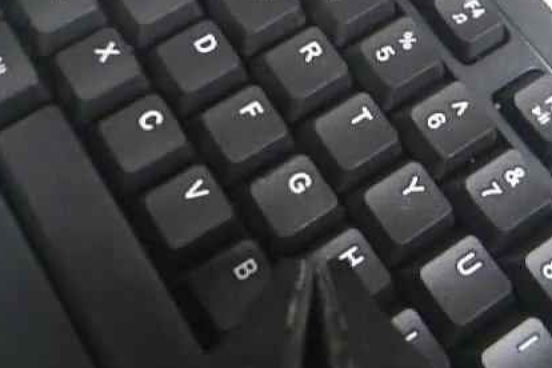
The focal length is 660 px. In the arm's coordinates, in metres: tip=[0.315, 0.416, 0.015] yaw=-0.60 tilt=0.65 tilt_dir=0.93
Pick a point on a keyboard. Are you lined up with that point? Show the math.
Keyboard: at (392, 116)
Spot straight below the gripper: (311, 341)
Offset right in the picture ≈ 0.017 m
Offset up in the picture ≈ 0.048 m
Picture right, in the arm's axes = (cos(yaw), sin(yaw)) = (cos(-0.60), sin(-0.60)) = (0.825, -0.565)
Picture up, in the arm's axes = (-sin(yaw), cos(yaw)) = (0.565, 0.825)
Move = offset right × picture right + offset up × picture up = 0.017 × (0.825, -0.565) + 0.048 × (0.565, 0.825) = (0.041, 0.030) m
Goal = tip + move = (0.315, 0.416) + (0.041, 0.030) = (0.356, 0.446) m
Distance to move = √(0.041² + 0.030²) = 0.051 m
Lined up (within 0.02 m)? 0.051 ≥ 0.02, so no
